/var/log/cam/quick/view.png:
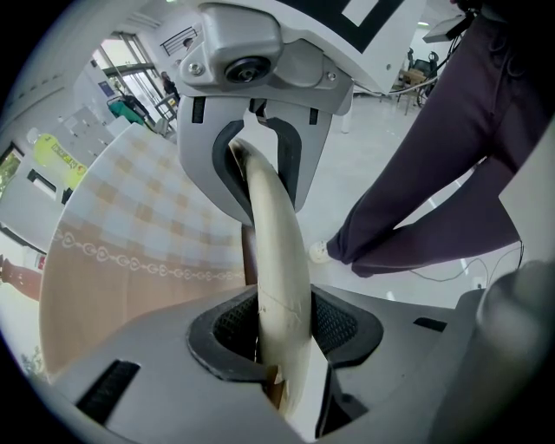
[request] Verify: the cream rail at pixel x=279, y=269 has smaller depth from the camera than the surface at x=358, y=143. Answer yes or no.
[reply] Yes
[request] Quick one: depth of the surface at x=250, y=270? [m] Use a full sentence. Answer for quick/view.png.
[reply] Seen from the camera, the surface at x=250, y=270 lies at a depth of 0.344 metres.
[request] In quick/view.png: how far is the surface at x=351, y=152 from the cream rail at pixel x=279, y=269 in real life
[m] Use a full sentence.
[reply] The cream rail at pixel x=279, y=269 and the surface at x=351, y=152 are 1.254 metres apart.
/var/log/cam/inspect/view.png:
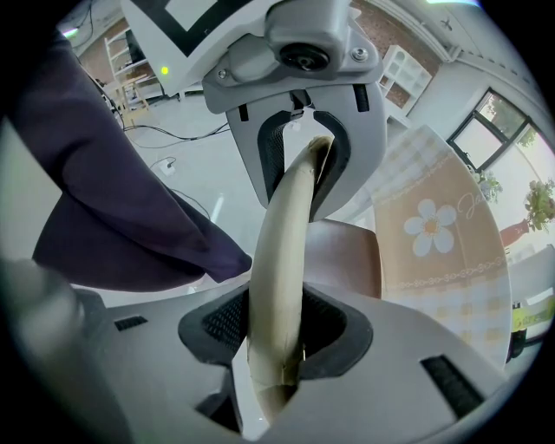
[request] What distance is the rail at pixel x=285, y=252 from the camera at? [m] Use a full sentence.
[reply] The rail at pixel x=285, y=252 has a depth from the camera of 0.088 metres.
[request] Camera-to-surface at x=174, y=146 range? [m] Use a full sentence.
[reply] From the viewpoint of this photo, the surface at x=174, y=146 is 0.935 metres away.
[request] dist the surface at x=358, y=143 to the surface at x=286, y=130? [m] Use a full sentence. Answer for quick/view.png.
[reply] A string stretched from the surface at x=358, y=143 to the surface at x=286, y=130 would measure 1.352 metres.
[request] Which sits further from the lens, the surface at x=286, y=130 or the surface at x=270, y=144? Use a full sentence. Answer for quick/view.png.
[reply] In terms of distance to the camera, between the surface at x=270, y=144 and the surface at x=286, y=130 the larger belongs to the surface at x=270, y=144.
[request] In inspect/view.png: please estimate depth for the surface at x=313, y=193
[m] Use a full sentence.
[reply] The surface at x=313, y=193 is at a depth of 0.108 metres.
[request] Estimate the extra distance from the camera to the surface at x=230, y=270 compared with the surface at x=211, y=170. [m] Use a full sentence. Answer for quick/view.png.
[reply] The difference in camera distance, the surface at x=230, y=270 minus the surface at x=211, y=170, is 0.228 metres.
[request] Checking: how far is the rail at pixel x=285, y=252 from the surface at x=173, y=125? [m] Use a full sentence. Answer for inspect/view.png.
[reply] Between the rail at pixel x=285, y=252 and the surface at x=173, y=125, the distance is 1.890 metres.
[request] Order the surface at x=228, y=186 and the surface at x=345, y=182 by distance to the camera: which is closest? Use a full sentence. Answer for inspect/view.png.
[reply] Of the surface at x=228, y=186 and the surface at x=345, y=182, the shallower in depth is the surface at x=345, y=182.
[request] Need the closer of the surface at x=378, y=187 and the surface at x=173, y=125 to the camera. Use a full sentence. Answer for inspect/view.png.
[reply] Between the surface at x=378, y=187 and the surface at x=173, y=125, the one closer to the camera is the surface at x=378, y=187.
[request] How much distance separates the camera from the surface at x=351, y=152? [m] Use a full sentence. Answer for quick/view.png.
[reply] Relative to the camera, the surface at x=351, y=152 sits at a depth of 0.964 metres.
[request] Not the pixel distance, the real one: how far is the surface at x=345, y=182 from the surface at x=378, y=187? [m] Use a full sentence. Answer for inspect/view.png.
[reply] From the surface at x=345, y=182 to the surface at x=378, y=187 it is 0.565 metres.
